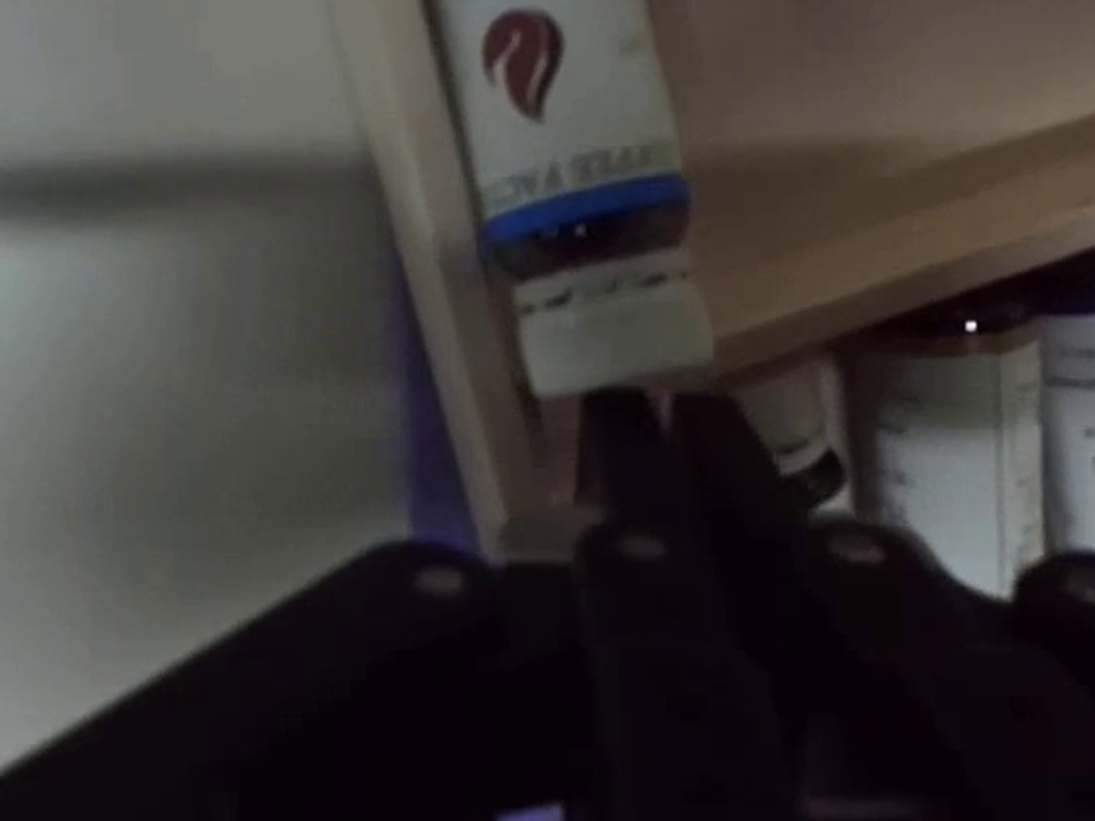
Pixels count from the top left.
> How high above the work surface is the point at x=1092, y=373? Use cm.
roughly 2.3 cm
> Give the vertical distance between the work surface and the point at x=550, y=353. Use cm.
roughly 3.8 cm
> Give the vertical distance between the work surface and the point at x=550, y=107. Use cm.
roughly 3.4 cm
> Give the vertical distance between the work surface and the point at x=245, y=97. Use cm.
roughly 0.0 cm
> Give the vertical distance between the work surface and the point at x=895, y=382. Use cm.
roughly 2.0 cm
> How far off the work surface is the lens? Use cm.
roughly 19.4 cm
